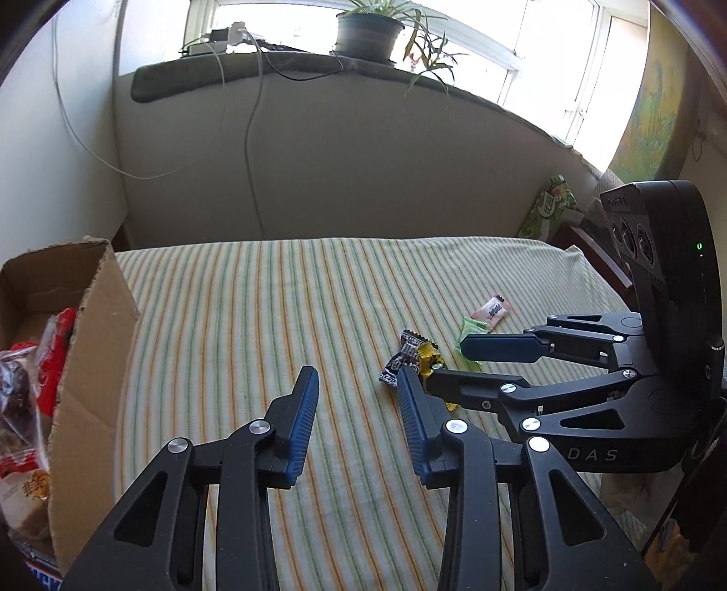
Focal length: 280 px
> Of pixel (x=214, y=251) and pixel (x=136, y=394), which has the smaller depth?
pixel (x=136, y=394)
> How far back from the lens is pixel (x=417, y=325)? Report lengths in cm.
20.8
> Now determine: pixel (x=136, y=347) or pixel (x=428, y=259), which is farther from the camera?
pixel (x=428, y=259)
> From pixel (x=428, y=259), how far is pixel (x=303, y=241)? Report lengths in cm.
12.2
> From where this photo was taken, how far away is pixel (x=381, y=263)? Report lengths in cm.
24.9
> How much distance separates the camera from pixel (x=303, y=241)? Report lengths in cm.
25.3
> What is the true 3D distance from pixel (x=417, y=325) to pixel (x=136, y=347)? Report lengths in cm.
20.6
> Give an estimate of the distance between pixel (x=381, y=263) and pixel (x=136, y=394). Report lengths in cm.
22.0
